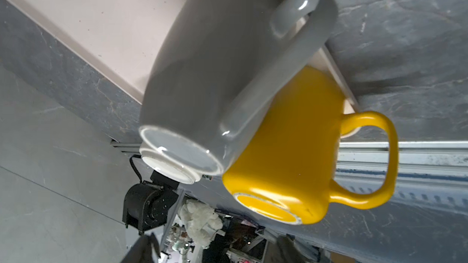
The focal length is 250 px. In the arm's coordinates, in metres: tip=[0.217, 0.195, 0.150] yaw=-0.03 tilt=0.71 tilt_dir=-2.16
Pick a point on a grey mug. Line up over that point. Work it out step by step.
Grey mug: pixel (230, 56)
Spot straight below the gripper: (259, 116)
Offset right in the picture ≈ -0.023 m
Offset up in the picture ≈ 0.006 m
Picture right, in the arm's axes = (cos(yaw), sin(yaw)) = (cos(-0.03), sin(-0.03)) = (1.000, -0.030)
Picture up, in the arm's axes = (-sin(yaw), cos(yaw)) = (0.030, 1.000)
Move = offset right · picture right + offset up · picture up = -0.023 · (1.000, -0.030) + 0.006 · (0.030, 1.000) = (-0.023, 0.007) m
Goal = tip + move = (0.217, 0.195) + (-0.023, 0.007) = (0.194, 0.202) m
Length of the move = √((-0.023)² + 0.007²) = 0.024 m
Lined up before the move (within 0.02 m)? 0.024 ≥ 0.02, so no
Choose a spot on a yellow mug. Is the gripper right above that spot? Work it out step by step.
Yellow mug: pixel (278, 179)
Spot straight below the gripper: (259, 116)
Offset right in the picture ≈ 0.024 m
Offset up in the picture ≈ -0.053 m
Picture right, in the arm's axes = (cos(yaw), sin(yaw)) = (cos(-0.03), sin(-0.03)) = (1.000, -0.030)
Picture up, in the arm's axes = (-sin(yaw), cos(yaw)) = (0.030, 1.000)
Move = offset right · picture right + offset up · picture up = 0.024 · (1.000, -0.030) + (-0.053) · (0.030, 1.000) = (0.022, -0.054) m
Goal = tip + move = (0.217, 0.195) + (0.022, -0.054) = (0.239, 0.141) m
Length of the move = √(0.022² + (-0.054)²) = 0.058 m
Lined up (within 0.02 m)? 0.058 ≥ 0.02, so no
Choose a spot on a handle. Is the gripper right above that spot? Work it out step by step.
Handle: pixel (367, 118)
Spot straight below the gripper: (259, 116)
Offset right in the picture ≈ 0.073 m
Offset up in the picture ≈ -0.057 m
Picture right, in the arm's axes = (cos(yaw), sin(yaw)) = (cos(-0.03), sin(-0.03)) = (1.000, -0.030)
Picture up, in the arm's axes = (-sin(yaw), cos(yaw)) = (0.030, 1.000)
Move = offset right · picture right + offset up · picture up = 0.073 · (1.000, -0.030) + (-0.057) · (0.030, 1.000) = (0.071, -0.059) m
Goal = tip + move = (0.217, 0.195) + (0.071, -0.059) = (0.288, 0.136) m
Length of the move = √(0.071² + (-0.059)²) = 0.092 m
Lined up (within 0.02 m)? 0.092 ≥ 0.02, so no
